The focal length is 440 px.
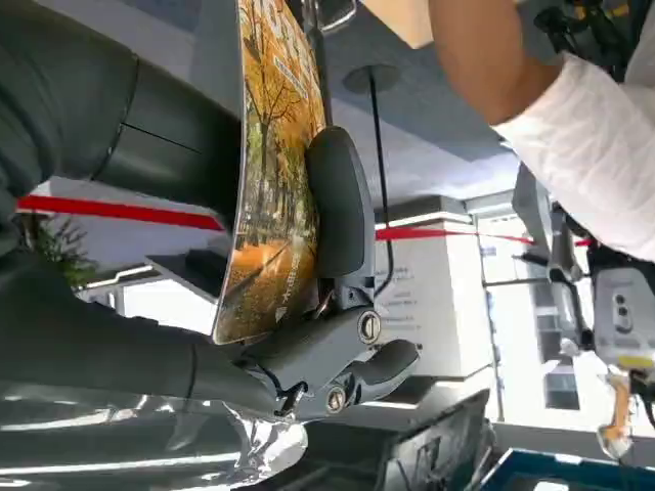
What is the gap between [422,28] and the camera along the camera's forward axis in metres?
0.543

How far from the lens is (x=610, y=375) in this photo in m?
1.601

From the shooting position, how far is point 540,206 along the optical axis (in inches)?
128.45

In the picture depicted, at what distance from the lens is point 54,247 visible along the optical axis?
2.596 metres

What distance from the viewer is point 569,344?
1793 millimetres

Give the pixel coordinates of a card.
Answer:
(274, 174)
